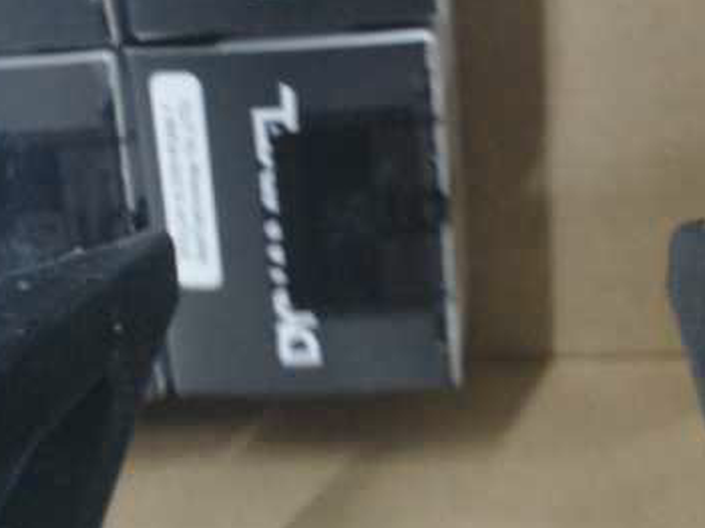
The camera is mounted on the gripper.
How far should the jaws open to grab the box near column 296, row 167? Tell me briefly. Roughly 4.5cm.
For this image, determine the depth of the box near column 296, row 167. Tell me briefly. Roughly 20.5cm from the viewpoint.
